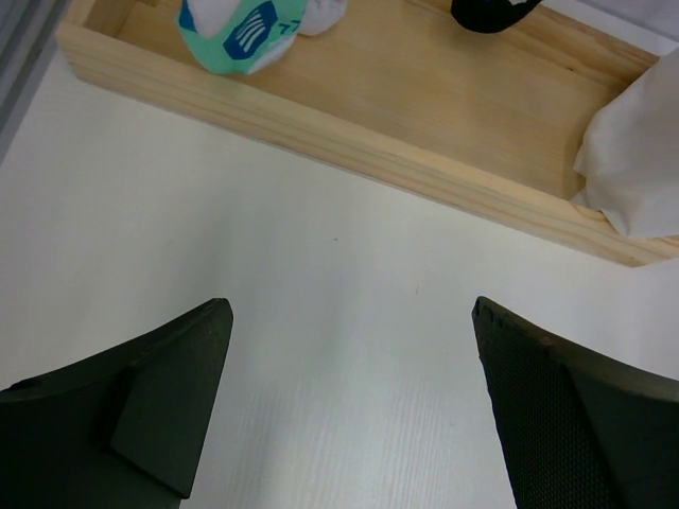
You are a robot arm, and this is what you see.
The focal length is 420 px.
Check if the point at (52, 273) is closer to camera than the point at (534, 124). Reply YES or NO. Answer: YES
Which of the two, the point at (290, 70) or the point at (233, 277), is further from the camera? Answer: the point at (290, 70)
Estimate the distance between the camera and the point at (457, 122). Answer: approximately 43 centimeters
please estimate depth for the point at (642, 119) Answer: approximately 40 centimeters
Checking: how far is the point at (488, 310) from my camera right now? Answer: approximately 13 centimeters
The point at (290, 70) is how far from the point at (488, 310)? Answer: approximately 34 centimeters
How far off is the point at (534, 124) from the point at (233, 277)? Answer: approximately 36 centimeters
